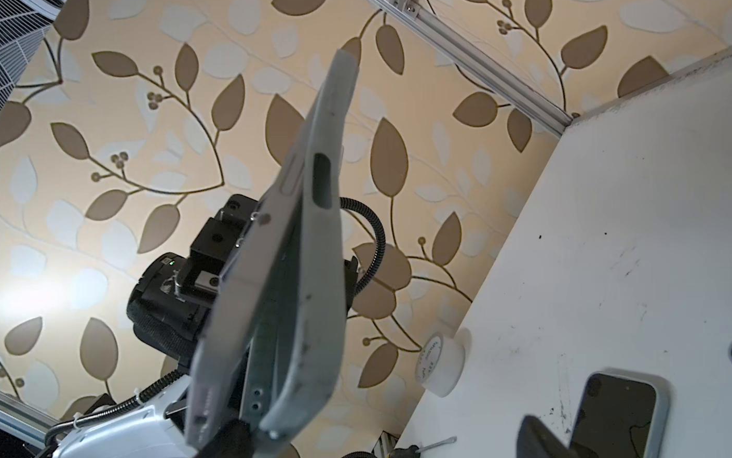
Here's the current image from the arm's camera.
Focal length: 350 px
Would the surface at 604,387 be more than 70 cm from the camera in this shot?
no
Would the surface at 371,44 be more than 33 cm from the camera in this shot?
yes
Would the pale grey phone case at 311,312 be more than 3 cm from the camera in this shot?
yes
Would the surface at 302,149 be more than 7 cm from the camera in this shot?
yes
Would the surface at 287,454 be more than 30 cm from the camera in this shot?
yes
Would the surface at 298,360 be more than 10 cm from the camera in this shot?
no
